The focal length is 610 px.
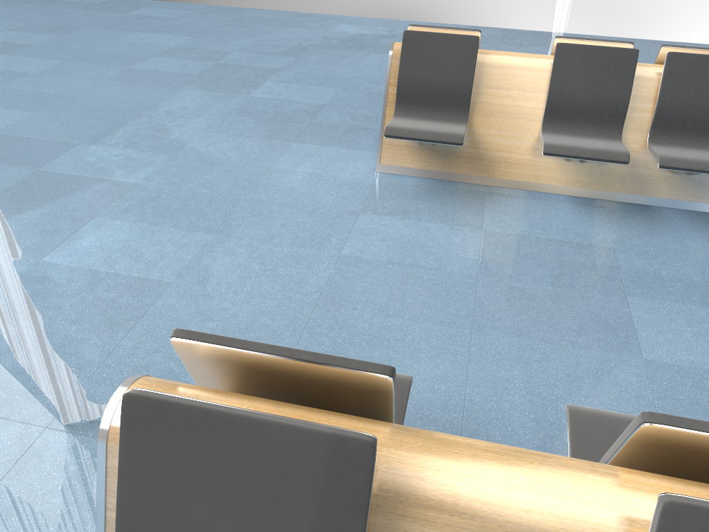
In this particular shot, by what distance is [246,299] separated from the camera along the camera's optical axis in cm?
294

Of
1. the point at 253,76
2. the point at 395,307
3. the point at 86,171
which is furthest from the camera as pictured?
the point at 253,76

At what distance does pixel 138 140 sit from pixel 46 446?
2963 mm

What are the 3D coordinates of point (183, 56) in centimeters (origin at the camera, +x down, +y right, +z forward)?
(-229, -187, 671)

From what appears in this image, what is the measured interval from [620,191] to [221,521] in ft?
11.7

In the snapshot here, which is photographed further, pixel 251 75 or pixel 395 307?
pixel 251 75

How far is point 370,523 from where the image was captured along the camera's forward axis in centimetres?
118

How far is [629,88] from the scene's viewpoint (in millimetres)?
3781

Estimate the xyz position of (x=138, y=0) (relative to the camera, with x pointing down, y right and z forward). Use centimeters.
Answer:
(-408, -333, 944)

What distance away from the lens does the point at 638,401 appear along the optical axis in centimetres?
245

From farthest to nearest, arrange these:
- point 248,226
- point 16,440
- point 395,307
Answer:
1. point 248,226
2. point 395,307
3. point 16,440

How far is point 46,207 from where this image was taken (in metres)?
3.66

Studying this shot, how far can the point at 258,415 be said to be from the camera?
1121 mm

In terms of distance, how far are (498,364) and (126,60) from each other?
5562mm

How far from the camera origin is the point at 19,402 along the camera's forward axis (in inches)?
92.0

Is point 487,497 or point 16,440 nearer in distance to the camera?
point 487,497

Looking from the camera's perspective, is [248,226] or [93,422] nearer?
[93,422]

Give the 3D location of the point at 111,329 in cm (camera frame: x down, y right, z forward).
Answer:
(28, -108, 272)

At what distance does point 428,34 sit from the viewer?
3959 mm

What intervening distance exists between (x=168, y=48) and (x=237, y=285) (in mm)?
4933

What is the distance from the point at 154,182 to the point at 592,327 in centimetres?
280

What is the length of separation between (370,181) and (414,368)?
1.86 meters

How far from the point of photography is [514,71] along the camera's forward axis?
3.96 metres
